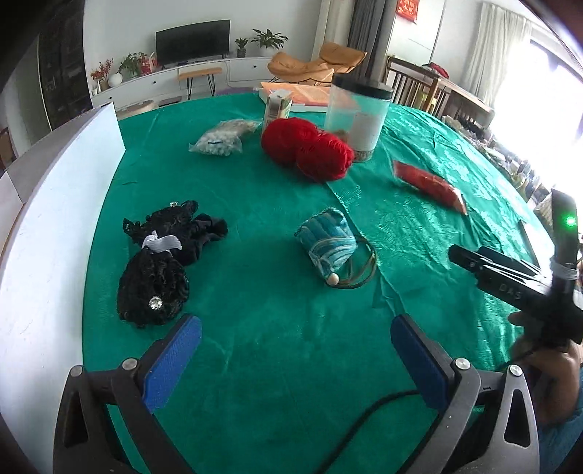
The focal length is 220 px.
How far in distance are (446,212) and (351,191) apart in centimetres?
14.8

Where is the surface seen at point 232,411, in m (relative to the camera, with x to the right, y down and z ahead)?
(-0.041, 0.104, 0.114)

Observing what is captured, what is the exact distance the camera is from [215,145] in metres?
0.240

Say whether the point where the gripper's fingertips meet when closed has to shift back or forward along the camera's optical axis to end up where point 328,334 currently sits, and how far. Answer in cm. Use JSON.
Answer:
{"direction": "forward", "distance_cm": 2.3}

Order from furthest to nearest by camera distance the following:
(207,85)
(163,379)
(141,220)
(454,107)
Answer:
(454,107) > (207,85) > (141,220) > (163,379)

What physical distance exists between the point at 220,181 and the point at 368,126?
20.0 cm

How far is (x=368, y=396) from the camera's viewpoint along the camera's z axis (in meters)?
0.128

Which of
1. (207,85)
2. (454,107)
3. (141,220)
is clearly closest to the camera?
(141,220)

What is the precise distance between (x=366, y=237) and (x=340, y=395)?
146mm

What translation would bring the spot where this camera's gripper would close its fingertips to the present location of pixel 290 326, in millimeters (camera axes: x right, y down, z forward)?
(-3, 19, 24)

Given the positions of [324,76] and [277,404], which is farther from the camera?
[324,76]

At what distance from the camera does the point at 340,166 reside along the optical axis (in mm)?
223

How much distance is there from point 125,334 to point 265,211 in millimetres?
171

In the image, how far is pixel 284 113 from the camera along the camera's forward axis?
27.4cm

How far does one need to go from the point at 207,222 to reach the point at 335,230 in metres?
0.101

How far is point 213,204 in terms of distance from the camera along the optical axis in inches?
8.48

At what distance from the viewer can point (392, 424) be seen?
114 millimetres

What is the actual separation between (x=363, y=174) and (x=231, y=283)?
0.719 feet

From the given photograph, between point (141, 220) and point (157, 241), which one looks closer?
point (157, 241)

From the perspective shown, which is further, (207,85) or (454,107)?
(454,107)

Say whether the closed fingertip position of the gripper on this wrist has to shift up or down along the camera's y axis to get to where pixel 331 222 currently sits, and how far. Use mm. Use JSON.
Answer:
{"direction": "up", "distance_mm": 56}

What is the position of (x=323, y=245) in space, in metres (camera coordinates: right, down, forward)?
(0.021, -0.004, 0.164)

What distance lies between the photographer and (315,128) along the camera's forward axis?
0.760ft

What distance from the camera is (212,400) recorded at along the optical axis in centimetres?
11.6

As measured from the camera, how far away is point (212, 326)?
14.6cm

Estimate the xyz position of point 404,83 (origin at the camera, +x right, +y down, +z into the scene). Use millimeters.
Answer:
(1113, -1705, 1595)

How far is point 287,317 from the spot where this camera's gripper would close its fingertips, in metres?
0.031
